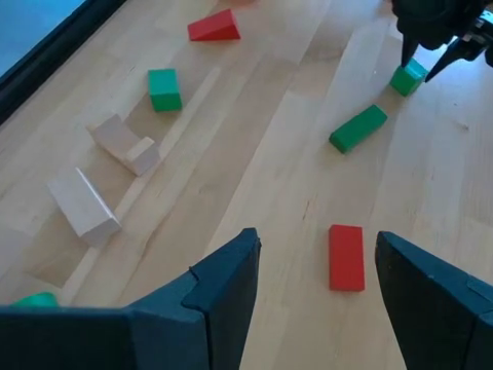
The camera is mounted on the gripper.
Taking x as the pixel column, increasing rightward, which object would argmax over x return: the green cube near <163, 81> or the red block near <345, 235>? the red block
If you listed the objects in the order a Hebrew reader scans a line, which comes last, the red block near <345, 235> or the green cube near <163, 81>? the green cube
